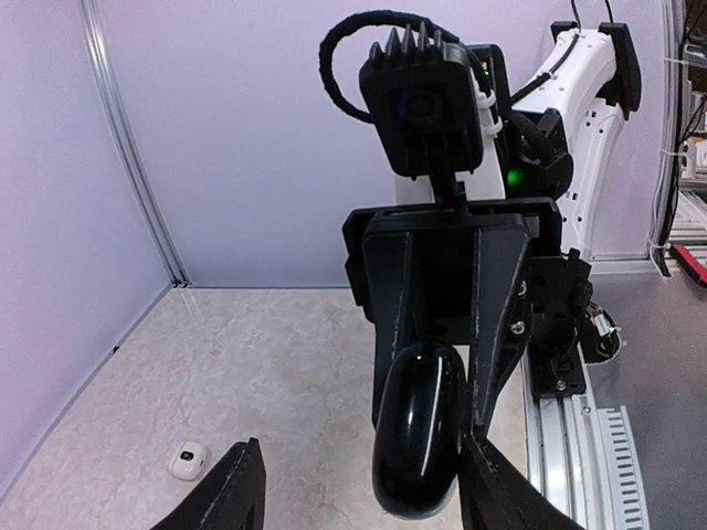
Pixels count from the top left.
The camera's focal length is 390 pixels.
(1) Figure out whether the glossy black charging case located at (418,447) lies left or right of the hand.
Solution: right
